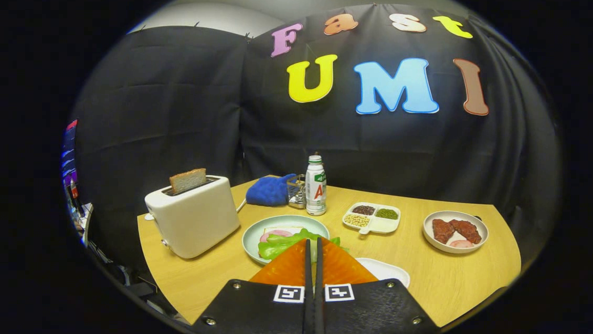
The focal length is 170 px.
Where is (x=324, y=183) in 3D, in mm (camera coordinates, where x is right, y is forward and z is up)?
(84, 513, -56)

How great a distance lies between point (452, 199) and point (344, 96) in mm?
724

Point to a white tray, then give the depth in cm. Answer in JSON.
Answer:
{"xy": [389, 271], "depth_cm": 22.5}

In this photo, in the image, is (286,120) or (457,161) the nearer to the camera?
(457,161)

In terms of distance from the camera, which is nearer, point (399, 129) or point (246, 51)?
point (399, 129)

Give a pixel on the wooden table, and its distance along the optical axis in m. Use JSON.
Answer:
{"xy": [211, 275], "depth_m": 0.250}

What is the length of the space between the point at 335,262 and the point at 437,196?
0.71 metres

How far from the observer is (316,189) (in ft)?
1.66

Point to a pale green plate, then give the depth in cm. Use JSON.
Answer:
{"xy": [252, 234], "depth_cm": 39.4}

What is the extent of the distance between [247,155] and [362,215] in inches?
38.56

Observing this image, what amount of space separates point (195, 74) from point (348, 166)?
1.19m

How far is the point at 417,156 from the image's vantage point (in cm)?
56.1

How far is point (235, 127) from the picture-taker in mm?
1213

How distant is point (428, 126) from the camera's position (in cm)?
50.5

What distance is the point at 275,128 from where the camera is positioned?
1011mm

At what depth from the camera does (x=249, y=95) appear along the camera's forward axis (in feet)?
3.64

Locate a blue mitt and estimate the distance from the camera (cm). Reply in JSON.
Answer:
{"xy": [271, 190], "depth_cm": 62.3}

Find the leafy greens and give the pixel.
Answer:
[279, 243]

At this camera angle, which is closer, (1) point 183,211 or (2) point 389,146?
(1) point 183,211

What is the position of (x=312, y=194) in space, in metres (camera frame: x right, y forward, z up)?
(0.048, 0.513, -0.094)

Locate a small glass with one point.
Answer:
[295,190]

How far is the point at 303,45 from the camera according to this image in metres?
0.79

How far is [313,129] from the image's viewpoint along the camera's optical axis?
2.797 ft
